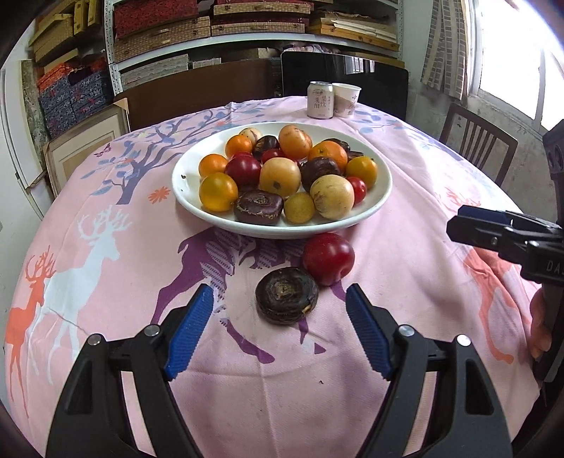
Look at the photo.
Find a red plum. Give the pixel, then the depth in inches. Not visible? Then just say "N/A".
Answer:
(329,258), 5.8 in
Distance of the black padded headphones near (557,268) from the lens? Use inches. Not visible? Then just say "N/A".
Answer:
N/A
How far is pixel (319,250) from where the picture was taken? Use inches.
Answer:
About 5.9 in.
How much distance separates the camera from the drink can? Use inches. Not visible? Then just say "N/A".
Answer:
About 16.9 in.
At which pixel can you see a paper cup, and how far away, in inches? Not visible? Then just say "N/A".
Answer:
(347,99), 17.1 in
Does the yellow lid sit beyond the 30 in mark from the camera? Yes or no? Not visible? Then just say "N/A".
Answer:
N/A
